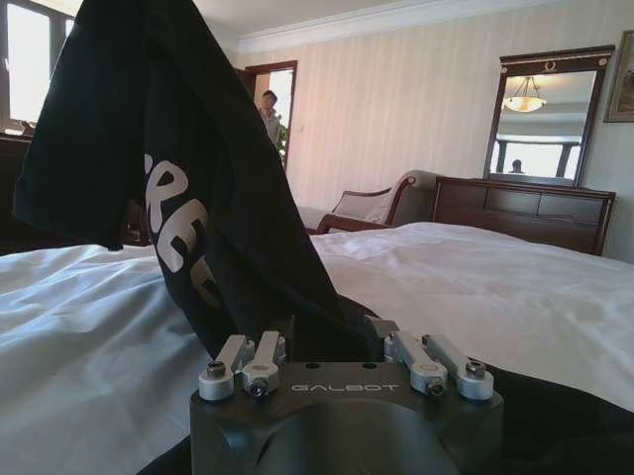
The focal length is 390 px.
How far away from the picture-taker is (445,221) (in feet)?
10.07

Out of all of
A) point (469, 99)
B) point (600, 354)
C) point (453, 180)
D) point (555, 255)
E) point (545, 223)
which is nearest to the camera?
point (600, 354)

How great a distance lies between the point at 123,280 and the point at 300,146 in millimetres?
4365

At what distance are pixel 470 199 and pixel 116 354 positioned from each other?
117.80 inches

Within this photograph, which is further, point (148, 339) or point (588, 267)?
point (588, 267)

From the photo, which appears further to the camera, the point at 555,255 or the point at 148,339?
the point at 555,255

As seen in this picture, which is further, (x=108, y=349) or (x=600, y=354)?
(x=600, y=354)

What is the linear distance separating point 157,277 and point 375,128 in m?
3.82

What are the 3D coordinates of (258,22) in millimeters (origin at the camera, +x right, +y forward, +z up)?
(-645, 4562, 2581)

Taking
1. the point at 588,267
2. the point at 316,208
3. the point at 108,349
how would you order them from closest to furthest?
the point at 108,349 < the point at 588,267 < the point at 316,208

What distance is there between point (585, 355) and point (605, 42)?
3.31m

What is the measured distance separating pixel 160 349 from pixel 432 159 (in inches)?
142.54

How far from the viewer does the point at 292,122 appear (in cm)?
469.7

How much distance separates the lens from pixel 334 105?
14.067ft

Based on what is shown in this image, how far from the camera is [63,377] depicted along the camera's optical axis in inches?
10.21

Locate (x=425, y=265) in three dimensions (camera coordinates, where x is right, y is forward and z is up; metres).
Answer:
(0.212, 0.727, -0.049)

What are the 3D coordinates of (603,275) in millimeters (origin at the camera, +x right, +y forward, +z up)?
(614, 810, -76)

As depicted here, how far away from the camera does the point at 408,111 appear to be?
3726mm

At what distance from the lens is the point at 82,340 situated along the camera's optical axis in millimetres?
299

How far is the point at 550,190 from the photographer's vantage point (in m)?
2.59

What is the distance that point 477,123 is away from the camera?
3.33 metres

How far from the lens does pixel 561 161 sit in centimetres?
291.5
